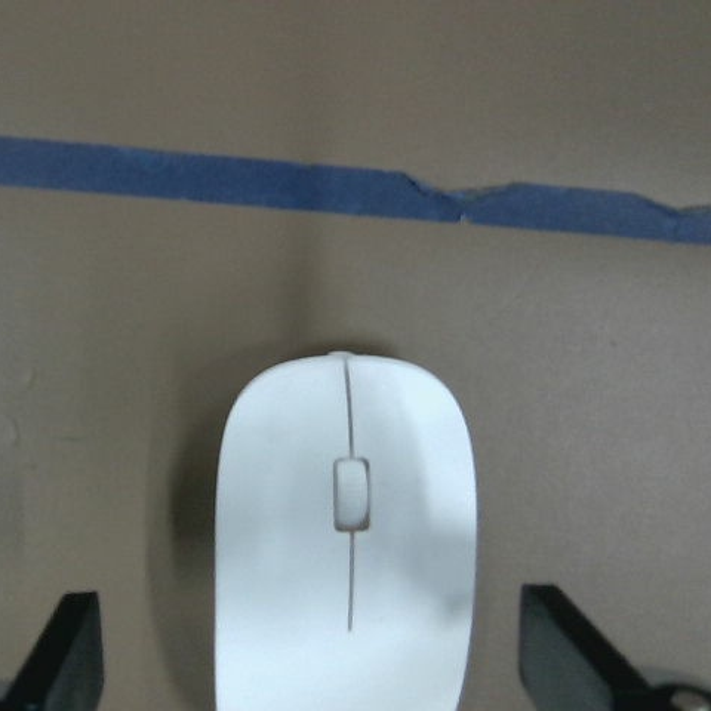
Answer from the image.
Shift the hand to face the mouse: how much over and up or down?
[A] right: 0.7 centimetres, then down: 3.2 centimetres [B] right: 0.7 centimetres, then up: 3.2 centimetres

B

